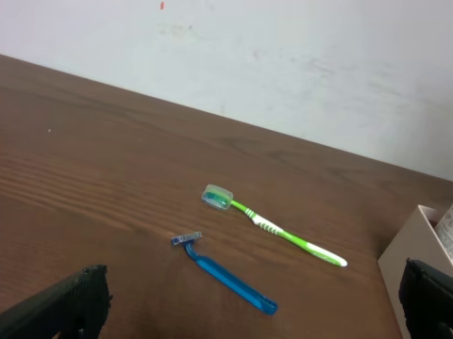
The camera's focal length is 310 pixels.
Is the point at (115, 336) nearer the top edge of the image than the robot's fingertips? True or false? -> False
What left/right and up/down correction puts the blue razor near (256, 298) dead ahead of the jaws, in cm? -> 0.8 cm right, 15.4 cm down
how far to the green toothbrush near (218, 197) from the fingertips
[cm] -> 28.1 cm
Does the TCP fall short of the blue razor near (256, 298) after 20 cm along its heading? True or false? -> False
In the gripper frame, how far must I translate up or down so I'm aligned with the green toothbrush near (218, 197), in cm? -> 12.2 cm down
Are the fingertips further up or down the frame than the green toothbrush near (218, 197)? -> Down
